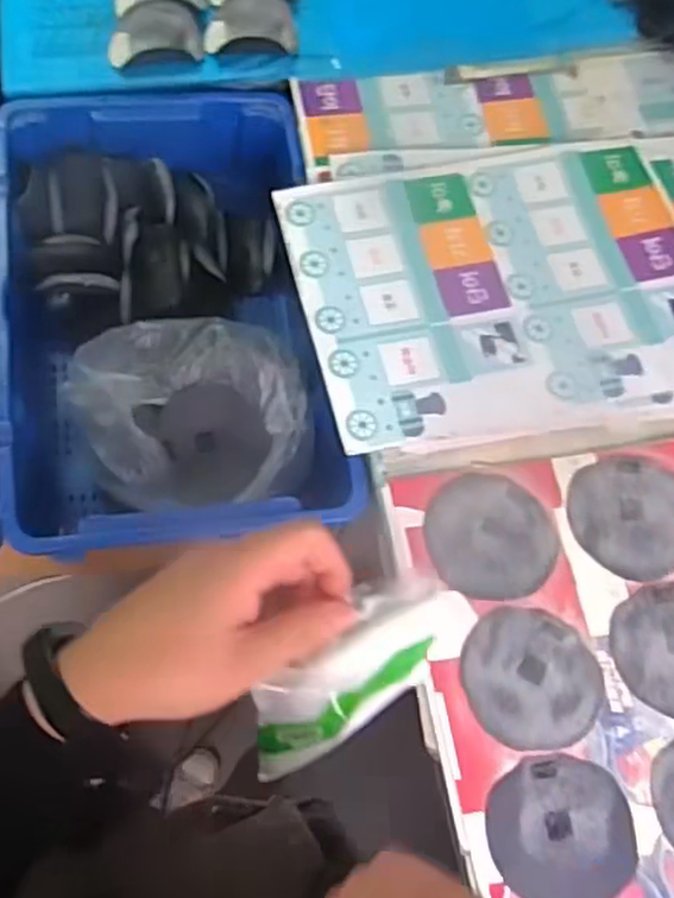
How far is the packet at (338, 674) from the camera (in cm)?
43.6
